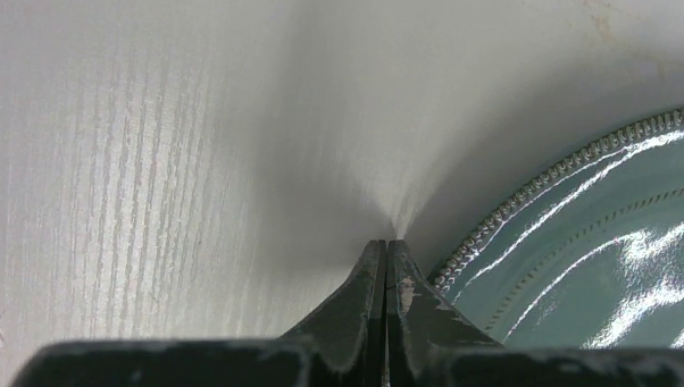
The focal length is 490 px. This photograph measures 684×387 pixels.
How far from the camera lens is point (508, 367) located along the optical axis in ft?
0.101

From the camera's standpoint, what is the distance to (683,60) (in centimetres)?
14.8

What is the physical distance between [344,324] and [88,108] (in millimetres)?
89

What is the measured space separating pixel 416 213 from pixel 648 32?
0.093 m

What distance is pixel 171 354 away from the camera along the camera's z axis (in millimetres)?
34

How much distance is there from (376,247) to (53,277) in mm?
87

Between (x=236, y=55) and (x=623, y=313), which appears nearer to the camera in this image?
(x=236, y=55)

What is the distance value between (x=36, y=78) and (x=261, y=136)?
54 millimetres

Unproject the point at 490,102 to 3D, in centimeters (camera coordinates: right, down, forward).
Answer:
(4.4, -2.7, 14.3)

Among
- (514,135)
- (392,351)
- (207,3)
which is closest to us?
(392,351)

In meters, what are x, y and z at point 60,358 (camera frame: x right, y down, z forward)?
(-0.019, 0.011, 0.035)

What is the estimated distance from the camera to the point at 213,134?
134 millimetres

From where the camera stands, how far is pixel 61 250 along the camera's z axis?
0.451ft

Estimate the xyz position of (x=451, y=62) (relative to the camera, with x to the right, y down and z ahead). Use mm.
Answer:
(32, -37, 138)

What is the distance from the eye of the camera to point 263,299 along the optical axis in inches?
5.92

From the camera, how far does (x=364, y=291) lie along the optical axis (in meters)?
0.100

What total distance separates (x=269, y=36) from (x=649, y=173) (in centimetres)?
11.9

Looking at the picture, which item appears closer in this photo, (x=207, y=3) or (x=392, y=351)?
(x=392, y=351)

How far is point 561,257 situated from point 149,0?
0.138m

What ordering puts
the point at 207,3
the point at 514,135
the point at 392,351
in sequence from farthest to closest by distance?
the point at 514,135 → the point at 207,3 → the point at 392,351

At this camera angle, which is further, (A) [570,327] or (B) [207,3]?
(A) [570,327]

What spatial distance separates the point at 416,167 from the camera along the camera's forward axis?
0.145 m

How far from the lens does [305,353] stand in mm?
34
